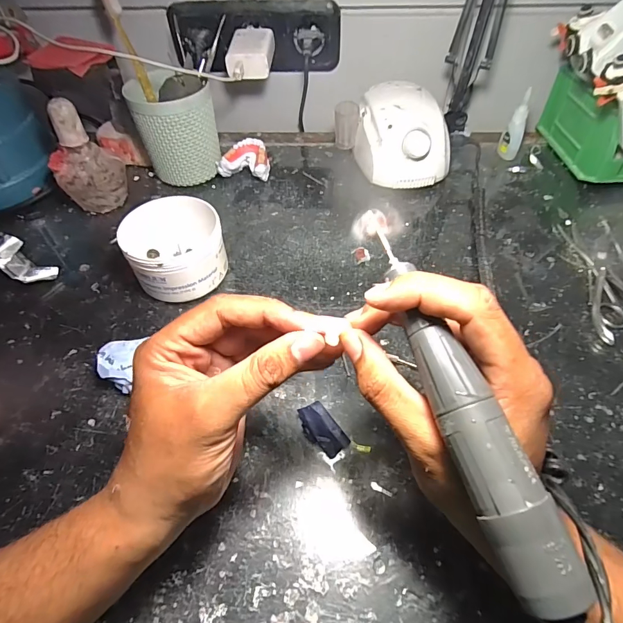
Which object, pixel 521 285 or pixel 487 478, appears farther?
pixel 521 285

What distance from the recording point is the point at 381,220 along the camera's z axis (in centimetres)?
20.8

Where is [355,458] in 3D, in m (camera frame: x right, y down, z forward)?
(0.033, 0.109, 0.293)

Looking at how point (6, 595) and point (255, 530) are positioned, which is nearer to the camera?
point (6, 595)

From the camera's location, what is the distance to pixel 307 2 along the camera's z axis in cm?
48.6

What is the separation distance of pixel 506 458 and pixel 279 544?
6.86 inches

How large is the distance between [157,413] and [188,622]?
14.2 centimetres

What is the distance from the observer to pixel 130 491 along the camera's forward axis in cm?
19.2

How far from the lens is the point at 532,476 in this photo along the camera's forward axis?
147 millimetres

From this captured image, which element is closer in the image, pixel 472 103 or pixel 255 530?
pixel 255 530

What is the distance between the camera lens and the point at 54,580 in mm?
182

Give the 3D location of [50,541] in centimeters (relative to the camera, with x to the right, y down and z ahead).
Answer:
(-12.6, 11.1, 19.1)

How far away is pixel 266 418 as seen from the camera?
1.023 ft

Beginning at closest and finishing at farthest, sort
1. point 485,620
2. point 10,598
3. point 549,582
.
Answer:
1. point 549,582
2. point 10,598
3. point 485,620

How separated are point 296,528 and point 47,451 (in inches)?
7.71

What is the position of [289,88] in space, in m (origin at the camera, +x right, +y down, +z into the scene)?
(-0.031, -0.324, 0.573)

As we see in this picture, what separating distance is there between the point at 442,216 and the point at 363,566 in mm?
372

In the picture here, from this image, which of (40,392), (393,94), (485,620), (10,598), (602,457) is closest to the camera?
(10,598)

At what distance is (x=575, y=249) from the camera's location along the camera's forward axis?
42.3cm

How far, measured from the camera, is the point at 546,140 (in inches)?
22.30

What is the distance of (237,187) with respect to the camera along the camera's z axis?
51.6cm

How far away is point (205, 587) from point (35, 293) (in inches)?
12.84

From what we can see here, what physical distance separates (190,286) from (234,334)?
0.17m
